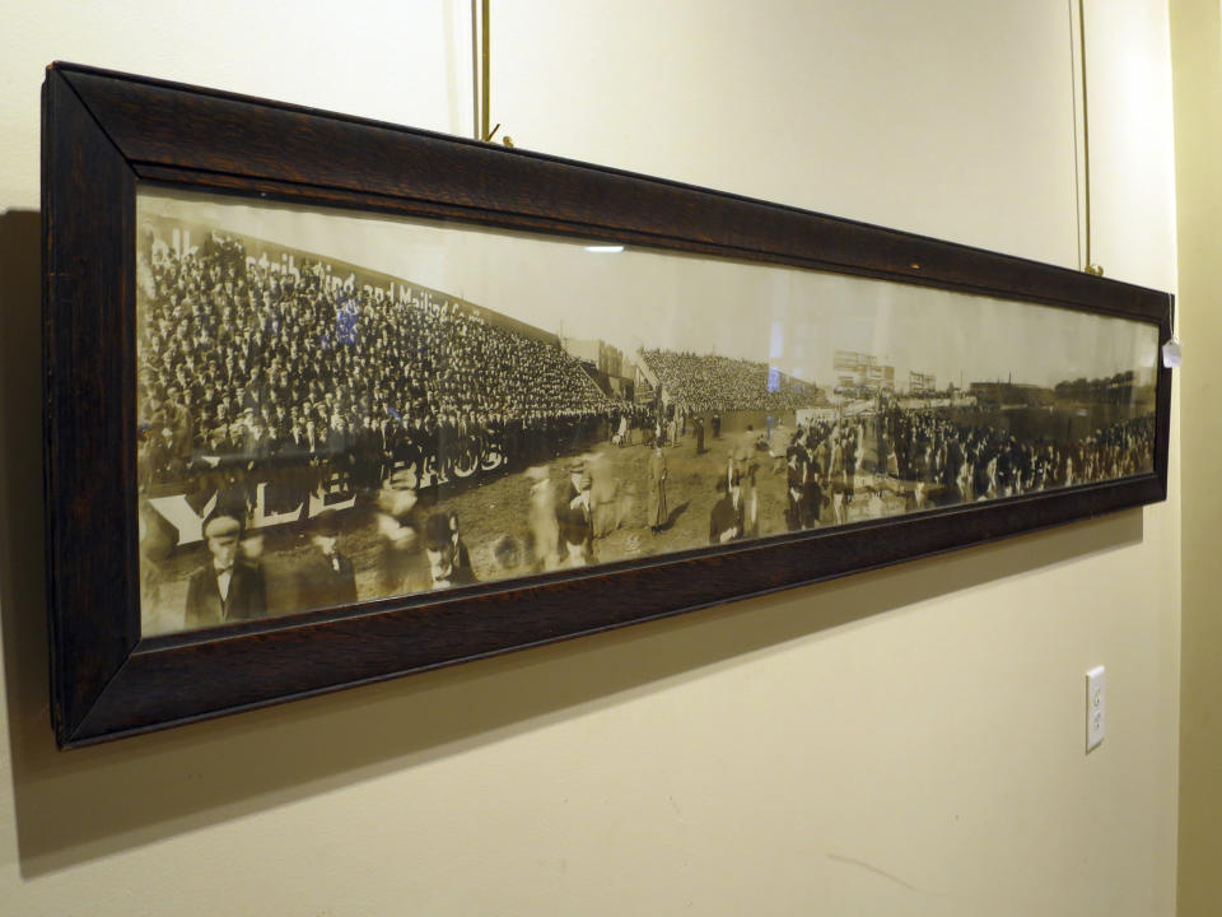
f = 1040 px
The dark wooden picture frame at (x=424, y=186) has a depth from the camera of 40.5 inches.
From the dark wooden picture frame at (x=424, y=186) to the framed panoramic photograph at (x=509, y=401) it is 9.3 inches.
